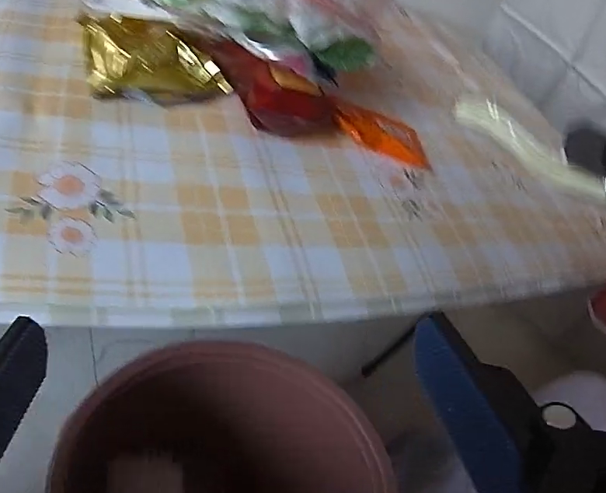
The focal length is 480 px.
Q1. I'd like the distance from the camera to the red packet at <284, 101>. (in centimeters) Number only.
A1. 34.0

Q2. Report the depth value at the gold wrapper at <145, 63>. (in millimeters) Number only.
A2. 337

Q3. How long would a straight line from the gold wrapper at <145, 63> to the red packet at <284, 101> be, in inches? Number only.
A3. 4.5

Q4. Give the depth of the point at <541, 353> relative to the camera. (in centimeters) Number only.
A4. 113.3

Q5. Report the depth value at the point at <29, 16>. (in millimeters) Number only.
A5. 347

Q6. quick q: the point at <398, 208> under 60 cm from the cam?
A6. yes

